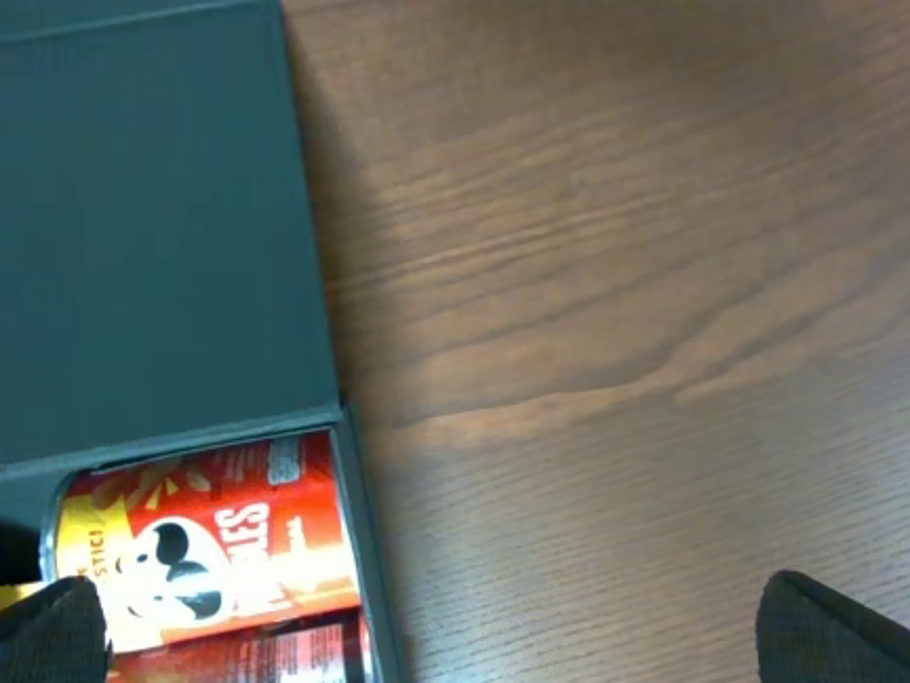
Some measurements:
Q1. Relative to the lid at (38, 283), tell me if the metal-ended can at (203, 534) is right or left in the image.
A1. right

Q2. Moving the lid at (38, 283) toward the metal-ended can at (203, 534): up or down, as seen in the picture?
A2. down

